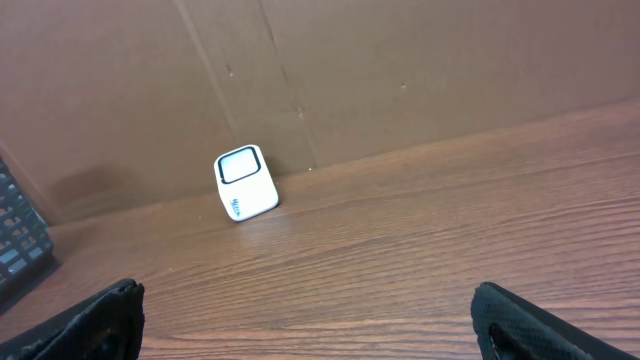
- Measure the spot at 423,182 to the spot at 547,29, straight line. [meters] Just the number.
= 0.298
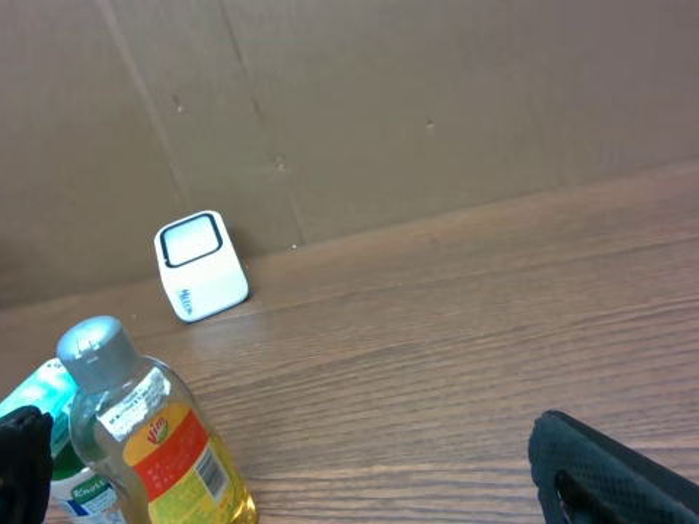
- Measure the spot at 354,131 to the spot at 158,336, straight line. [meters] Just the number.
= 0.339
